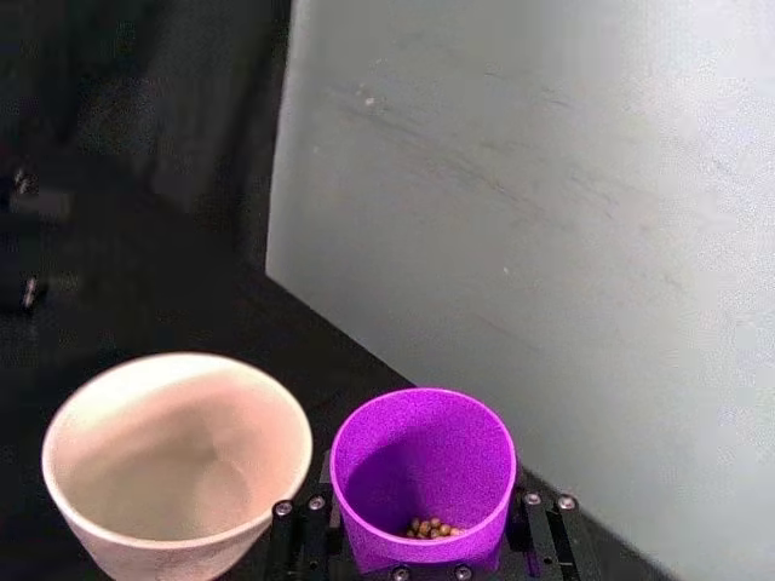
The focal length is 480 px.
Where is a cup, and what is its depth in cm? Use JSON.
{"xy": [173, 453], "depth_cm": 31.5}
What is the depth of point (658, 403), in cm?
63.4
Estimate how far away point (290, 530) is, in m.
0.127
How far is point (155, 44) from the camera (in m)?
0.735
